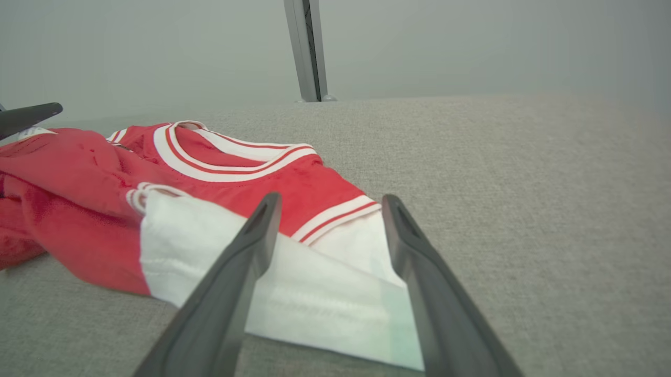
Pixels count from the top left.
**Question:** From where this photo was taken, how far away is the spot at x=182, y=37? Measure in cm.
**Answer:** 55.1 cm

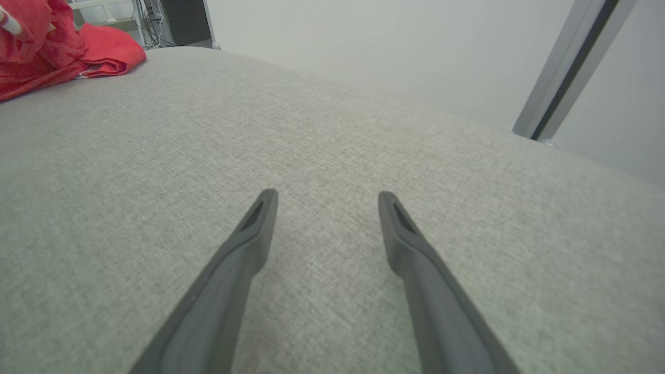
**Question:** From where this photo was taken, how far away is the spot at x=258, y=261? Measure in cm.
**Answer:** 8.3 cm

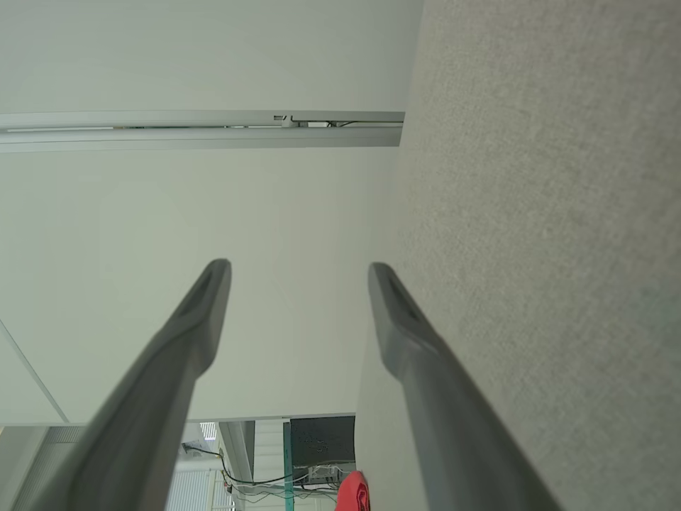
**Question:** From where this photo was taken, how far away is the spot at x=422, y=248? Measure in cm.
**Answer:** 30.1 cm

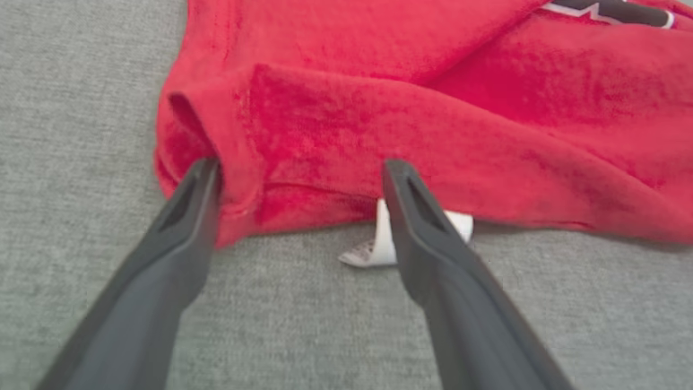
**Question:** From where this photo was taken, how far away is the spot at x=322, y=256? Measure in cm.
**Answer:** 12.6 cm

